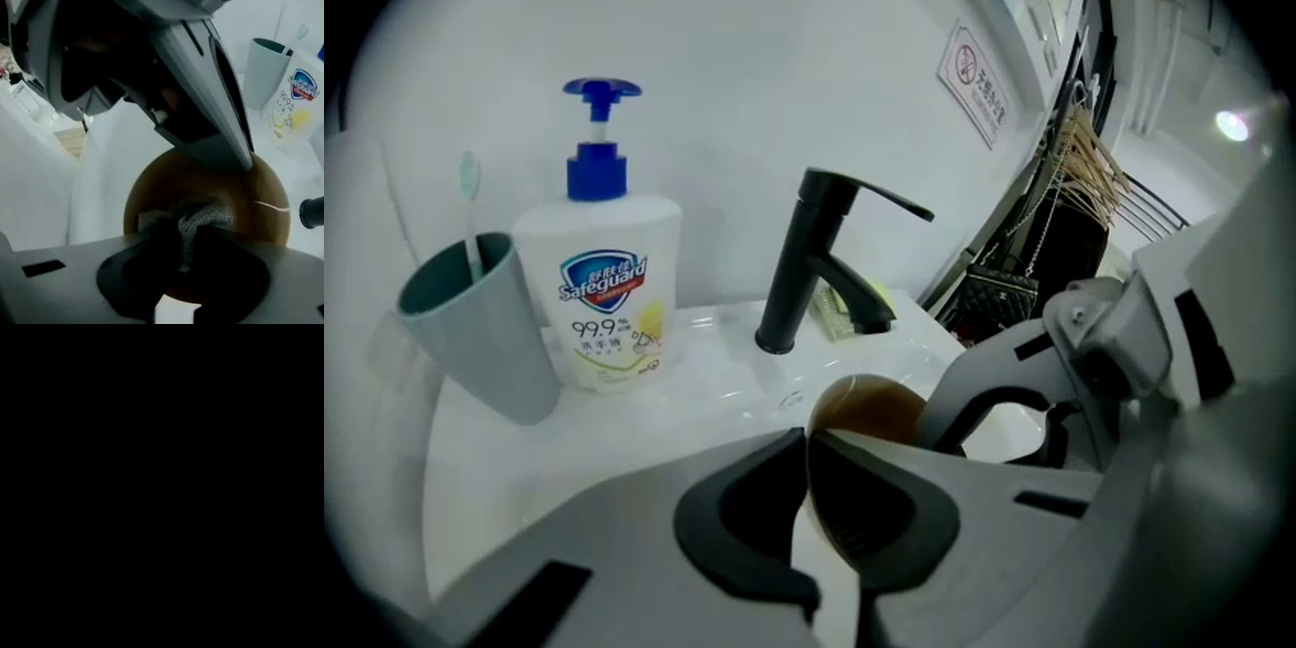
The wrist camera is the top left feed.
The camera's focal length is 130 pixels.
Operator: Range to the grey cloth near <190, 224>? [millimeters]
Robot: It's 83 mm away.
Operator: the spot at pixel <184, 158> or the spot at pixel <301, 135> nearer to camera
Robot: The spot at pixel <184, 158> is closer.
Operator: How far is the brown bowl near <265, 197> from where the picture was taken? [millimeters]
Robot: The brown bowl near <265, 197> sits about 79 mm away.
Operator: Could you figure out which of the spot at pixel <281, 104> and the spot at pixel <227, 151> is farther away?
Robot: That would be the spot at pixel <281, 104>.
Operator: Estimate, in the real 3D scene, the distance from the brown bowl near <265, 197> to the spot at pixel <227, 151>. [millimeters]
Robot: Looks like 47 mm.
